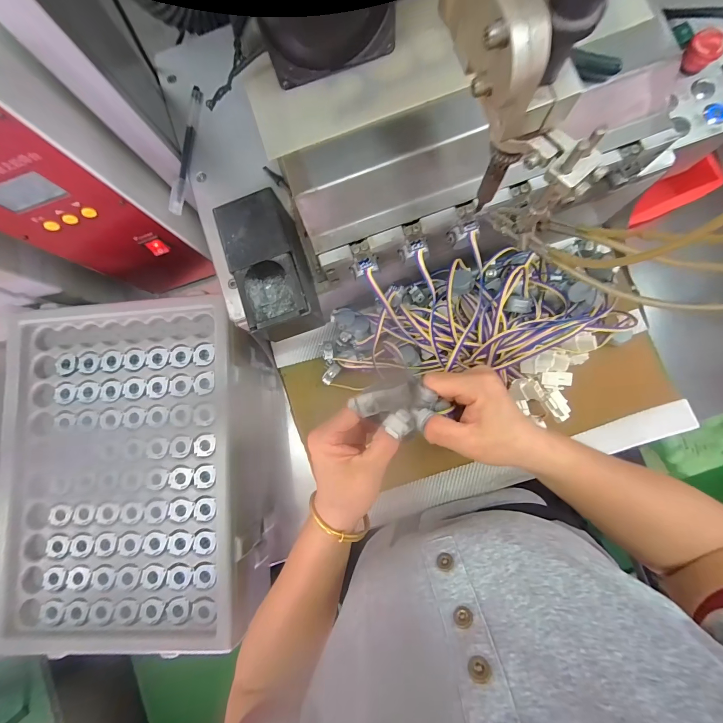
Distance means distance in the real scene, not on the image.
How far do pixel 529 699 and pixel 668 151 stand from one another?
448mm

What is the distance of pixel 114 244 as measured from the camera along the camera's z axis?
0.382 metres

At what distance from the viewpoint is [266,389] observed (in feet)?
1.569

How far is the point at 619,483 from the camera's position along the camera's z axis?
0.830 ft

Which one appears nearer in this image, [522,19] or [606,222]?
[522,19]

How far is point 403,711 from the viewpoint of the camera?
0.589 ft

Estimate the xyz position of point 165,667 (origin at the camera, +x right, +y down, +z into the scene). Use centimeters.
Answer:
(-44.1, 68.7, 74.4)

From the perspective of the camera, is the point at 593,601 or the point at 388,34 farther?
the point at 388,34

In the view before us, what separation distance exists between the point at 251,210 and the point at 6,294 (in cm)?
35.1

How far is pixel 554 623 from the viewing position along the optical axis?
18.8 centimetres

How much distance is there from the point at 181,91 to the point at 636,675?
601 mm

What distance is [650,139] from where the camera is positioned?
0.256m

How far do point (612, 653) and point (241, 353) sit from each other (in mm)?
404

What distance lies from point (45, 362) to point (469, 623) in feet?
1.786

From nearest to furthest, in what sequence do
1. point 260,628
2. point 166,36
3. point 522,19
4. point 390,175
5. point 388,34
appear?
point 522,19, point 388,34, point 260,628, point 390,175, point 166,36

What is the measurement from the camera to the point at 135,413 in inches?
15.76

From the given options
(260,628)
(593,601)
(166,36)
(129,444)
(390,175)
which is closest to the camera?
(593,601)

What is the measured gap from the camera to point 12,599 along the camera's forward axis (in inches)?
15.19

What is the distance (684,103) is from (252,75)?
418mm

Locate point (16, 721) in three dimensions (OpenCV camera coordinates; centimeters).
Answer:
(-139.6, 145.8, 134.1)

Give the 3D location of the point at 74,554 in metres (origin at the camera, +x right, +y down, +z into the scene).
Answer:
(-0.336, 0.226, 0.388)

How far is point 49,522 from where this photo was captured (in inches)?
15.51

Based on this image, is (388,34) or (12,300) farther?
(12,300)
